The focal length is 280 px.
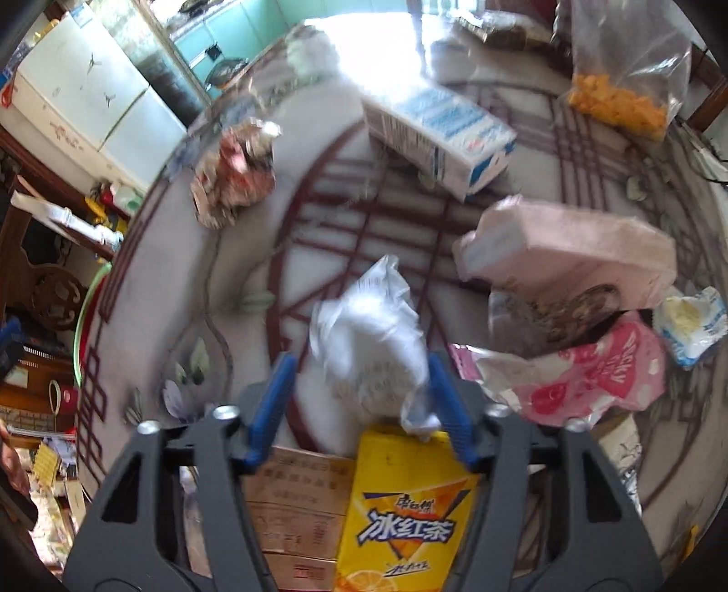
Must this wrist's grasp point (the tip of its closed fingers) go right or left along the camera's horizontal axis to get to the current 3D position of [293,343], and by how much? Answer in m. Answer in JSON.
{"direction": "left", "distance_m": 0.044}

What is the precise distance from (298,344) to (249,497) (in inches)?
3.79

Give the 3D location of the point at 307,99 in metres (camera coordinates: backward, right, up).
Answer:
(-0.247, -0.058, 0.198)

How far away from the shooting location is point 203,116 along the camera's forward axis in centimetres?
28.9

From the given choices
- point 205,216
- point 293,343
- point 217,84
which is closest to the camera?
point 293,343

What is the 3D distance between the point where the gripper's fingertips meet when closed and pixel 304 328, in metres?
0.06

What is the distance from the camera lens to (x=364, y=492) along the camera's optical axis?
0.10 metres

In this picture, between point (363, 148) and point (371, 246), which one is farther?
point (363, 148)

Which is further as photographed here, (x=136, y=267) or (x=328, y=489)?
(x=136, y=267)

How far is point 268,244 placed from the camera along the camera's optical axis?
0.19 meters

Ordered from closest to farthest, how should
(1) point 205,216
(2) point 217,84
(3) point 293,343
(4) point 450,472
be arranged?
1. (4) point 450,472
2. (3) point 293,343
3. (1) point 205,216
4. (2) point 217,84

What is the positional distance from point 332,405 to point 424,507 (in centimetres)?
7.9

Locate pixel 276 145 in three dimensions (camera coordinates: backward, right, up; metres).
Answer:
(-0.229, -0.080, 0.130)

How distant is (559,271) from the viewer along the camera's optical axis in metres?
0.09

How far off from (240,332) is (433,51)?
37.4 cm

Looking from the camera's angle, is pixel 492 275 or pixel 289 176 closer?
pixel 492 275

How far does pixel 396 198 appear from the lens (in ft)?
0.61

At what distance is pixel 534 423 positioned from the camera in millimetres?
67

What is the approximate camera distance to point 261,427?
71 mm

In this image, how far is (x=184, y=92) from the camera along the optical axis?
1.14 metres

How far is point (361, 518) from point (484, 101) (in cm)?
32.5

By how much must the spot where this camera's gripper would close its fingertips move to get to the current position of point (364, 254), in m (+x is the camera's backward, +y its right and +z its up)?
(-0.048, 0.000, 0.056)

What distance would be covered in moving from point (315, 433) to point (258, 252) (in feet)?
0.43

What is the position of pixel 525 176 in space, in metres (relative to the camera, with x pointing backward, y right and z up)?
(-0.174, 0.123, 0.082)

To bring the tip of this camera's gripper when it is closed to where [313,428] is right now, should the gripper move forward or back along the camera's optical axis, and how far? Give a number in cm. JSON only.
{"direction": "forward", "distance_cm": 1.9}

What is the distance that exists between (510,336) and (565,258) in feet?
0.14

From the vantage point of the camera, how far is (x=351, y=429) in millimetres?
145
